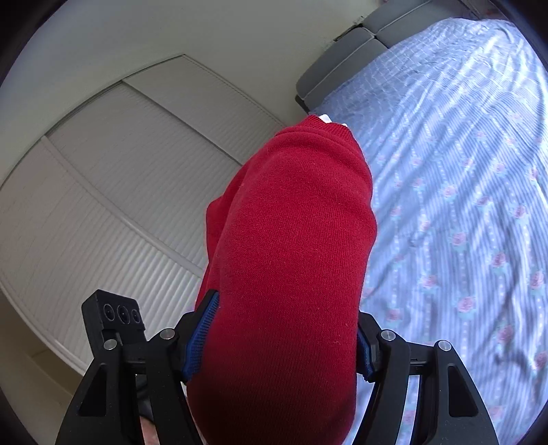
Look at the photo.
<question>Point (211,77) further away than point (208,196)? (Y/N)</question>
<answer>Y</answer>
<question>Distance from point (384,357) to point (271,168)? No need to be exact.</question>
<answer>Point (271,168) and point (384,357) are 10 cm apart.</answer>
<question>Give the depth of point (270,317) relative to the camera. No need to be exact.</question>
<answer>The range from the camera to point (270,317) is 7 cm.</answer>
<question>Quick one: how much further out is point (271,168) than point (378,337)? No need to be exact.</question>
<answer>Along the viewing axis, point (271,168) lies beyond point (378,337) by 3 cm.</answer>
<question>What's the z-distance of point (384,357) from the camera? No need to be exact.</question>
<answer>The distance between the lens and point (384,357) is 6 cm.</answer>
